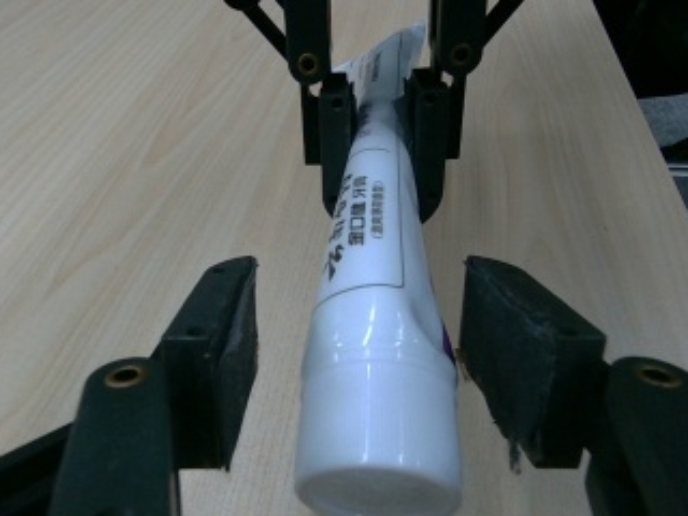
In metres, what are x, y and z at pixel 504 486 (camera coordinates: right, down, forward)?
(0.046, 0.066, 0.135)

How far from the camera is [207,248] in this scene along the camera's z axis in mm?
201

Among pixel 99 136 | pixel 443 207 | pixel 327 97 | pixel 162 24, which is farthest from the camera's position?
pixel 162 24

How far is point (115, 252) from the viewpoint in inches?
7.95

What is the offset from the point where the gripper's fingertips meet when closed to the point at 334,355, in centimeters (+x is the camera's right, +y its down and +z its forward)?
(-0.6, 0.9, -3.4)

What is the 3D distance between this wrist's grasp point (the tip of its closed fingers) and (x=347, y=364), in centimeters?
3.8

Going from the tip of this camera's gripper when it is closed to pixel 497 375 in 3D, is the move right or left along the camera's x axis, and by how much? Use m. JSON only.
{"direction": "right", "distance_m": 0.022}

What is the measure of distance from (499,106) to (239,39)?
0.626ft

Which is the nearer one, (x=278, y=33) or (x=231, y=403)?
(x=231, y=403)

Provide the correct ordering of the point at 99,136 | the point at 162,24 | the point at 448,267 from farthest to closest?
1. the point at 162,24
2. the point at 99,136
3. the point at 448,267

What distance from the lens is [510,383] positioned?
7.9 cm

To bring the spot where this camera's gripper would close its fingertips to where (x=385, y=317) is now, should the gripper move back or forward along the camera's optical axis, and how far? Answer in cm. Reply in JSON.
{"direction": "back", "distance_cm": 3.0}

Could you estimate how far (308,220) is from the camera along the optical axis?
0.209 m

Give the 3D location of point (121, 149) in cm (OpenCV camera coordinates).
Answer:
(-12.3, -6.0, 25.2)

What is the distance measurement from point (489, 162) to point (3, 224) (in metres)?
0.237

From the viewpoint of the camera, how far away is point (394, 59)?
15.6cm

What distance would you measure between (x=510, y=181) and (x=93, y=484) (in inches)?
8.20

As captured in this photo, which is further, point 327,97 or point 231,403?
point 327,97

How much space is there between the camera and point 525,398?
0.244 feet

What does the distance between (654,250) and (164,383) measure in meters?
0.194

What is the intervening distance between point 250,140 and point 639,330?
196 mm

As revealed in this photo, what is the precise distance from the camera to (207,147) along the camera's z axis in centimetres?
24.8

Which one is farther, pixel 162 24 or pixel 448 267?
pixel 162 24

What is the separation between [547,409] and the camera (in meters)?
0.070

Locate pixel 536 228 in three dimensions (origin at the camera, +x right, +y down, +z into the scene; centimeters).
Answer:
(8.0, -1.2, 19.9)

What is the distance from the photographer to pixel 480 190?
0.216 metres

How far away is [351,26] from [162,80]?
0.137 meters
